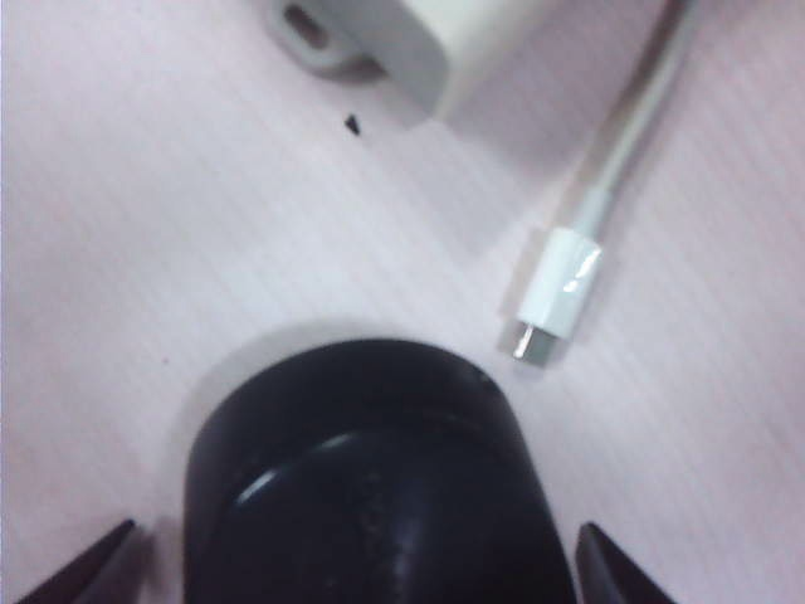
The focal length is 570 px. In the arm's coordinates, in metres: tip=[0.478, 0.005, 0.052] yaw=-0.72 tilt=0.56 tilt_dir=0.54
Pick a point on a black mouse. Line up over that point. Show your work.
Black mouse: pixel (365, 472)
Where the gripper would land: (357, 532)
Gap right in the image ≈ 0.000 m
Gap up in the image ≈ 0.014 m
Image right, in the arm's axes = (cos(yaw), sin(yaw)) = (cos(-0.72), sin(-0.72)) = (0.752, -0.659)
Image up, in the arm's axes = (-sin(yaw), cos(yaw)) = (0.659, 0.752)
Move = gap right * image right + gap up * image up = 0.000 * (0.752, -0.659) + 0.014 * (0.659, 0.752) = (0.009, 0.011) m
Target = tip + move = (0.478, 0.005) + (0.009, 0.011) = (0.487, 0.016) m
Length of the move = sqrt(0.009^2 + 0.011^2) = 0.014 m
Lined up to begin with (within 0.02 m)? 0.014 < 0.02, so yes
